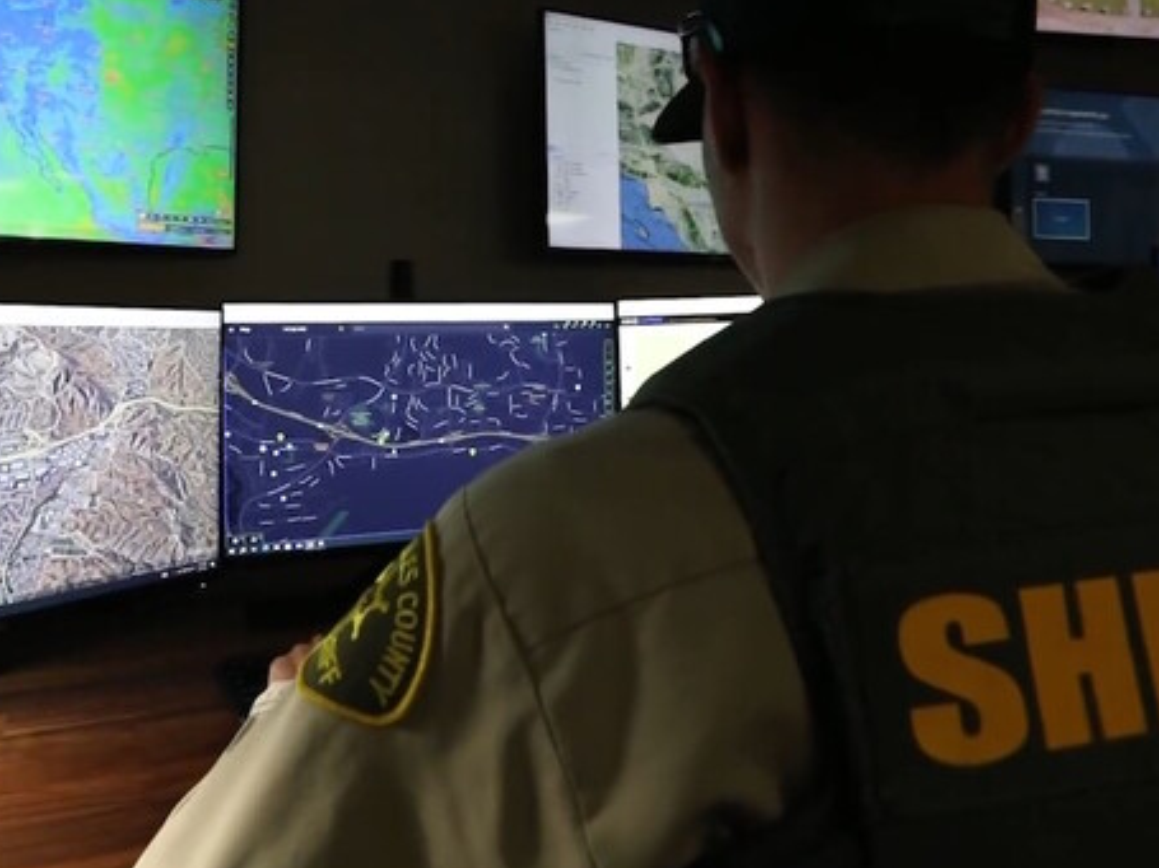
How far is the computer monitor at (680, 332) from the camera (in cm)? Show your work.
Endpoints: (618, 401), (760, 298)
Actual size ≈ 26.8 cm
Size in pixels = √((760 - 618)² + (401 - 298)²) = 175 px
Focal length ≈ 1020 px
Depth = focal length × actual size / size in pixels = 1020 × 26.8 / 175 = 156.2 cm
